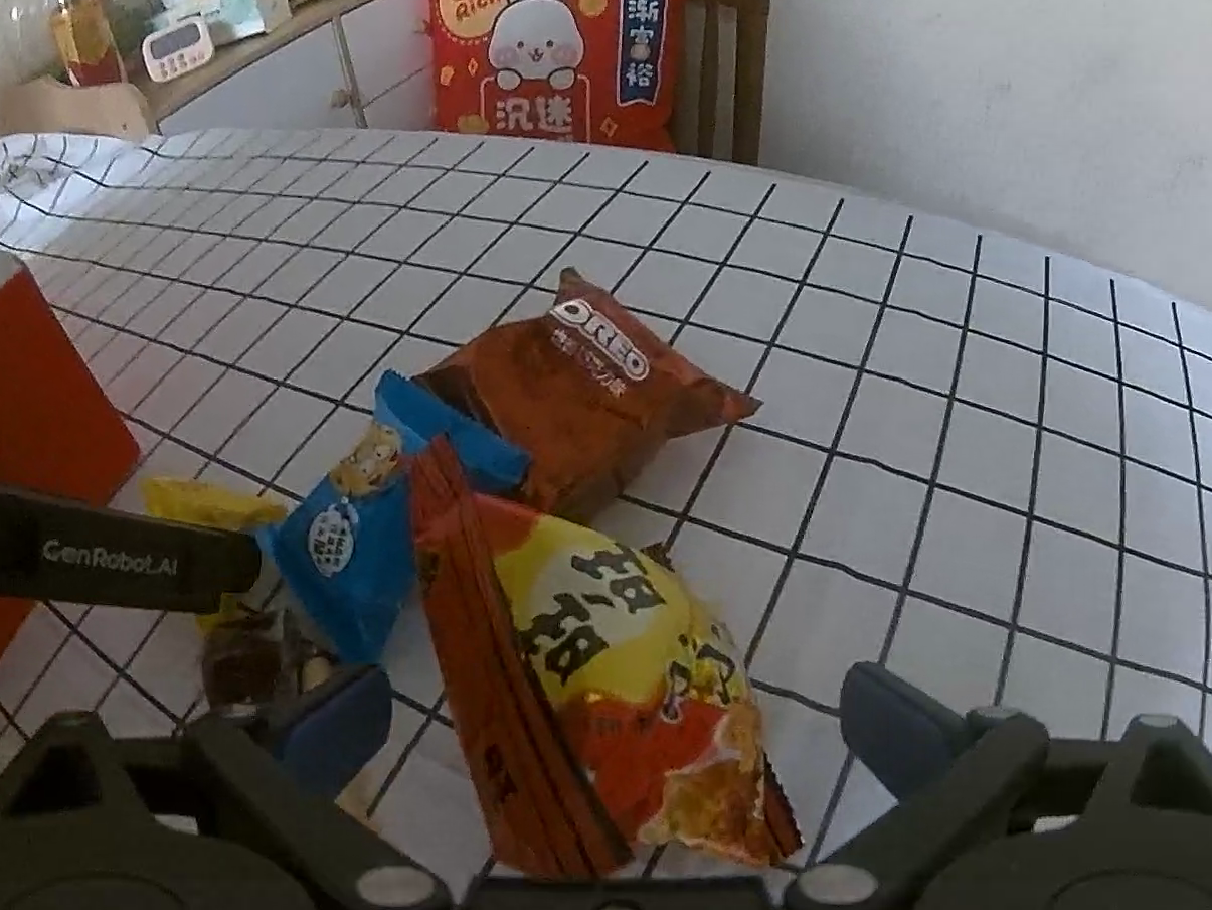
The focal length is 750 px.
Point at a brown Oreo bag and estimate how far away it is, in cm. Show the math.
Position in the image: (576, 385)
Opposite edges: (535, 318), (644, 464)
Apparent size = sqrt((644 - 535)^2 + (464 - 318)^2) = 182 px
True size: about 5.8 cm
Distance = focal length * true size / apparent size = 750 * 5.8 / 182 = 23.9 cm
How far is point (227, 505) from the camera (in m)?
0.22
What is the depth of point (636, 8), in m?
0.78
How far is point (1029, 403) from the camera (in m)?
0.27
